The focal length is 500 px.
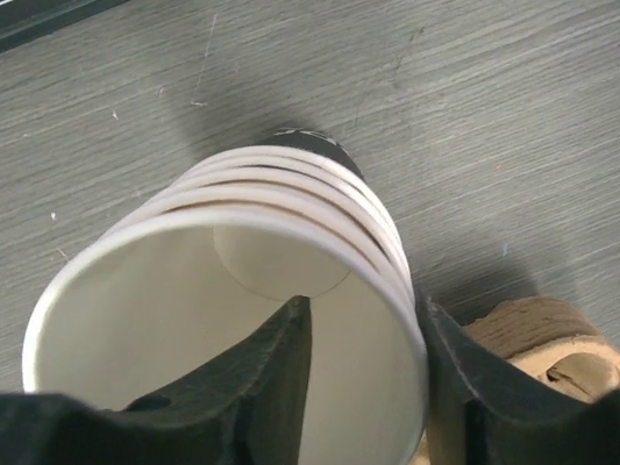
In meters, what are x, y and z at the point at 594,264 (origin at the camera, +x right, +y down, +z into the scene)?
(0.190, 0.021, 0.314)

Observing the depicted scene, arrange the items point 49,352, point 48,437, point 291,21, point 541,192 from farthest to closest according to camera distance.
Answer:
1. point 541,192
2. point 291,21
3. point 49,352
4. point 48,437

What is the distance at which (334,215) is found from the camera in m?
0.122

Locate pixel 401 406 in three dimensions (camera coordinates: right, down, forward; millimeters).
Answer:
(25, 47, 134)

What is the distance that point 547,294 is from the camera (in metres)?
0.318

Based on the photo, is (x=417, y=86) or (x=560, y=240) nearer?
(x=417, y=86)

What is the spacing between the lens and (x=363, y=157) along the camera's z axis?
0.917ft

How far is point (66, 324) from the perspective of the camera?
12.7cm

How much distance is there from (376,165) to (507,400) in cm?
21.8

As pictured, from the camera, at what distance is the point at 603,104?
280mm

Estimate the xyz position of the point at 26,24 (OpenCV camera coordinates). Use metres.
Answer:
(-0.118, -0.087, 0.229)

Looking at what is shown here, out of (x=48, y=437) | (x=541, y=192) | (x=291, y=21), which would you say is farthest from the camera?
(x=541, y=192)

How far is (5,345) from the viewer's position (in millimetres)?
299

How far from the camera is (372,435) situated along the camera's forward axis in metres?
0.145

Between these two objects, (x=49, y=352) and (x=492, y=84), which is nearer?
(x=49, y=352)

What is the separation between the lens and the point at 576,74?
27.3 cm

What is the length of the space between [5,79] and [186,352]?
170mm

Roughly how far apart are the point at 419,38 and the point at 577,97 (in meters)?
0.101

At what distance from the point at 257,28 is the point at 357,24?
5.0cm

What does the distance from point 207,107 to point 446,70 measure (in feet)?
0.416

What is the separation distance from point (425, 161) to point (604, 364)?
14.4cm

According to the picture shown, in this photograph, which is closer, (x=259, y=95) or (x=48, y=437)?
(x=48, y=437)

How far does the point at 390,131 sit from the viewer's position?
27.6 cm
